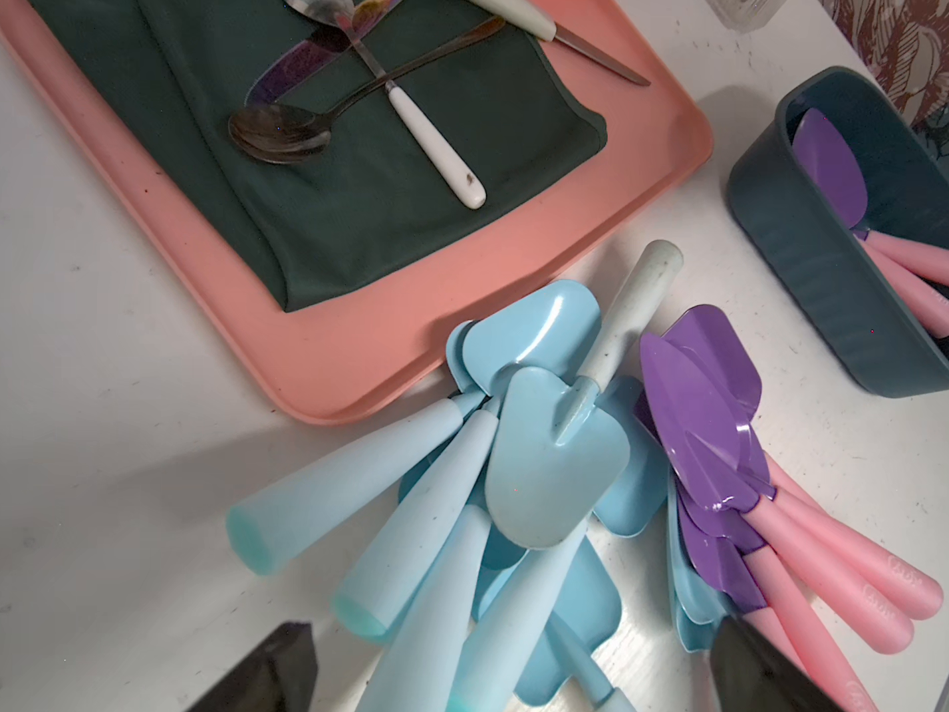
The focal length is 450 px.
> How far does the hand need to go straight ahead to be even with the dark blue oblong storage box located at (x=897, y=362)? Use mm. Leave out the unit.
234
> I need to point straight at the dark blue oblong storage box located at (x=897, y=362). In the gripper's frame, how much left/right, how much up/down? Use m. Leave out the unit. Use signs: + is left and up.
(-0.278, -0.046)
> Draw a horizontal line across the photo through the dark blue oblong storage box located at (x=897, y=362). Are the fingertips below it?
yes
